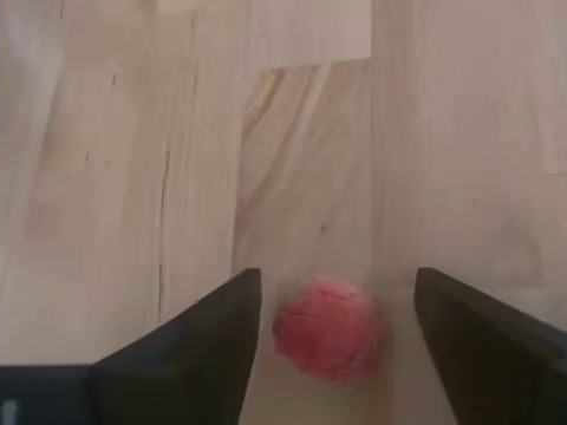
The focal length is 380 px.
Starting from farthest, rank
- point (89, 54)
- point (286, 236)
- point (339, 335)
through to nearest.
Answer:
1. point (89, 54)
2. point (286, 236)
3. point (339, 335)

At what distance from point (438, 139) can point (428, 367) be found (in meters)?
0.062

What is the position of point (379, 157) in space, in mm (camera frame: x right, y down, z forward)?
(29, -16, 111)

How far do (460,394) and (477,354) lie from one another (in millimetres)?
14

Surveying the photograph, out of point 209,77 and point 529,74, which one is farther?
point 209,77

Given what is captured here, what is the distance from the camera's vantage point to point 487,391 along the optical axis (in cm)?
7.0

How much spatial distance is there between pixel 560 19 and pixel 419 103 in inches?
1.82

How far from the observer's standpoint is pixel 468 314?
76 millimetres

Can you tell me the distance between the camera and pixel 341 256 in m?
0.106

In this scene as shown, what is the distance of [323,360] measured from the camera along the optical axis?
93mm

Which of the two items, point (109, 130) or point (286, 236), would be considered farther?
point (109, 130)

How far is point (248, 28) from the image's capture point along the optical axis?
0.139 m

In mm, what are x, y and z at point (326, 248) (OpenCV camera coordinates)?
(12, 10, 109)

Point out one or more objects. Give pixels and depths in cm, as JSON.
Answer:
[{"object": "pink-red fruit", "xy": [330, 328], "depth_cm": 9.4}]

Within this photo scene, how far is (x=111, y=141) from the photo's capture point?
143 millimetres

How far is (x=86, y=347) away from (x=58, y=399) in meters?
0.104

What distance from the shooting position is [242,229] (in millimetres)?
118

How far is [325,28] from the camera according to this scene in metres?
0.128
